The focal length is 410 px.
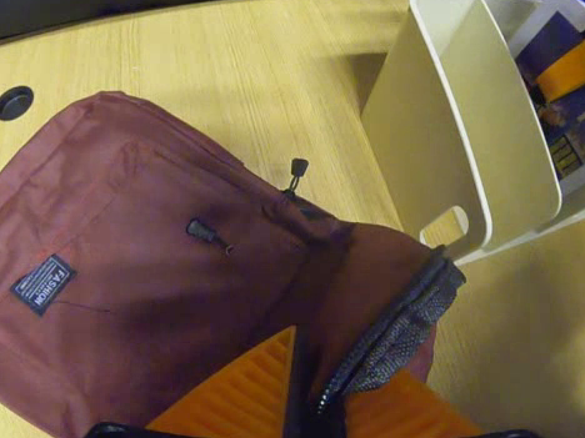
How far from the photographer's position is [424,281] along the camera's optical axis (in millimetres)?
123

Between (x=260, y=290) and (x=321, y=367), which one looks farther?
(x=260, y=290)

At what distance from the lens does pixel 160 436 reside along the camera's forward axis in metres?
0.073

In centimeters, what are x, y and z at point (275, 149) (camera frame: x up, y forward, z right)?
(8.1, 40.4, -1.8)

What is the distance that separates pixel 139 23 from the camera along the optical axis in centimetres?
44.6

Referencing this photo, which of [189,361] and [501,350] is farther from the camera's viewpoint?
[501,350]

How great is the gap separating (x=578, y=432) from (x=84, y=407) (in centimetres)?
51.3

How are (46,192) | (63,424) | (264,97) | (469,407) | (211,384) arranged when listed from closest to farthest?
(211,384) → (63,424) → (46,192) → (469,407) → (264,97)

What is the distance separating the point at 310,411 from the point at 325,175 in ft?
1.053

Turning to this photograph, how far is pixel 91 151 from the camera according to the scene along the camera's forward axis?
278 millimetres

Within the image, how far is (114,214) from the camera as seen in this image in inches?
10.97

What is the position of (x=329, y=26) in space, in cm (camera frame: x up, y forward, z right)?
(29.4, 48.1, 4.9)

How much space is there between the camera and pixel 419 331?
0.117m

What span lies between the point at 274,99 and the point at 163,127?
179 mm

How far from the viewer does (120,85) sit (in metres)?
0.410

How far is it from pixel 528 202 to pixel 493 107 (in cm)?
10.7

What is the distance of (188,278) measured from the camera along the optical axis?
285 mm

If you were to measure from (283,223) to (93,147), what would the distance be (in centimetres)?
16.3

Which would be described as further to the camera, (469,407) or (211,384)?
(469,407)

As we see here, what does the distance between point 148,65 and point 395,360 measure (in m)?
0.452

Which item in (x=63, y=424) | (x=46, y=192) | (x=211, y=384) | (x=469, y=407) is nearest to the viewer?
(x=211, y=384)

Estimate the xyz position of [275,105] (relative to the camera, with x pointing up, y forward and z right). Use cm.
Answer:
(14.2, 42.4, -1.9)

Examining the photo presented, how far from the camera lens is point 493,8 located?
31.0 cm
